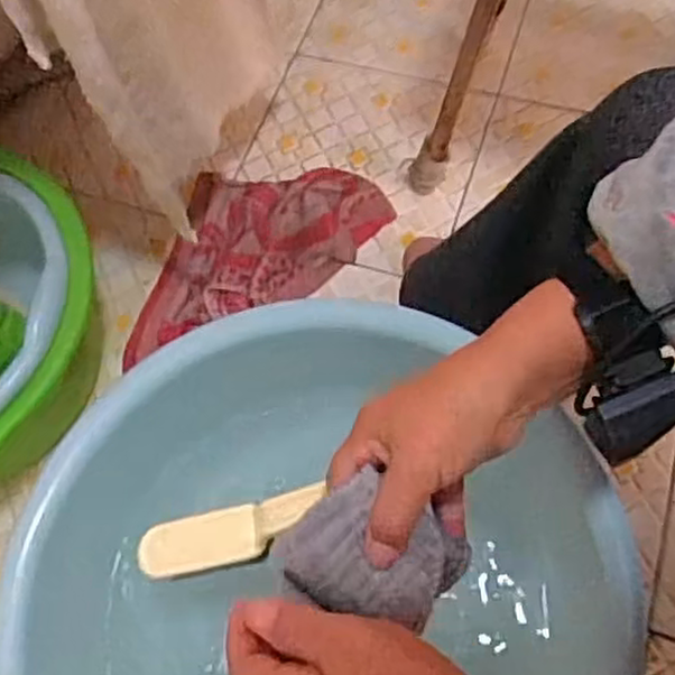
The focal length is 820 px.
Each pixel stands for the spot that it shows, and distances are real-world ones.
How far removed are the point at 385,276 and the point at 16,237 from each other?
424mm

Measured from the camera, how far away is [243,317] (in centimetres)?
66.4

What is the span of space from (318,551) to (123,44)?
1.492ft

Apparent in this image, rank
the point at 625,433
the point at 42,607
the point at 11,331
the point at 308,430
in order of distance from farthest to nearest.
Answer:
the point at 11,331 > the point at 308,430 > the point at 42,607 > the point at 625,433

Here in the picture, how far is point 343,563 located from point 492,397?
114 mm

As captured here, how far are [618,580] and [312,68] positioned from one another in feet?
2.64

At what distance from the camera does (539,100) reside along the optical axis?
41.62 inches

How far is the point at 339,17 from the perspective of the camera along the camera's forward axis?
1.15m

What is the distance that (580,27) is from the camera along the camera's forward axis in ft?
3.54

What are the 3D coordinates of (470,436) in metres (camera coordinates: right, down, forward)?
(0.067, 0.049, 0.412)

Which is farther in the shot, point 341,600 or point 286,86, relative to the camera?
point 286,86

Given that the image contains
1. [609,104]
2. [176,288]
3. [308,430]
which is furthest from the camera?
[176,288]

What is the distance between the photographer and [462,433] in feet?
1.35

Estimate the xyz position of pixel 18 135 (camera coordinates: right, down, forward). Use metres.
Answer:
(-0.439, -0.280, 1.133)

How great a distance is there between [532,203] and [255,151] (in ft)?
1.93

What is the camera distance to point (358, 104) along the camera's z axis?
1081mm

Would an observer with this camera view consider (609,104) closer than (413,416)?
No

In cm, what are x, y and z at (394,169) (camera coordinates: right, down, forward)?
(7.2, -21.3, 101.9)

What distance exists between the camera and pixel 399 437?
0.42 m

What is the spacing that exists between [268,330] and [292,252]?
1.063 ft

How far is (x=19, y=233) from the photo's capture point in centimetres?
94.8

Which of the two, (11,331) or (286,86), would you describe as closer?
(11,331)

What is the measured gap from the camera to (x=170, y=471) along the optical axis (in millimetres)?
693
